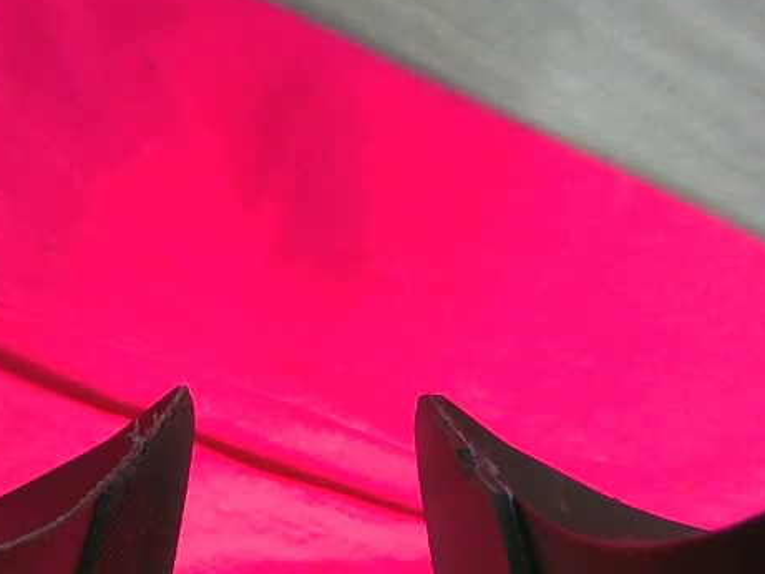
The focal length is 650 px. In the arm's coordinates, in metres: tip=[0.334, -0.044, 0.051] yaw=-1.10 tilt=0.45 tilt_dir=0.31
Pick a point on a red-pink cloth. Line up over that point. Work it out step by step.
Red-pink cloth: at (116, 181)
Spot straight below the gripper: (299, 332)
Gap right in the image ≈ -0.045 m
Gap up in the image ≈ 0.043 m
Image right, in the arm's axes = (cos(yaw), sin(yaw)) = (cos(-1.10), sin(-1.10)) = (0.454, -0.891)
Image up, in the arm's axes = (-sin(yaw), cos(yaw)) = (0.891, 0.454)
Move = gap right × image right + gap up × image up = -0.045 × (0.454, -0.891) + 0.043 × (0.891, 0.454) = (0.018, 0.060) m
Goal = tip + move = (0.334, -0.044) + (0.018, 0.060) = (0.352, 0.016) m
Distance to move = √(0.018² + 0.060²) = 0.063 m
Lined up already (within 0.02 m)? 0.063 ≥ 0.02, so no
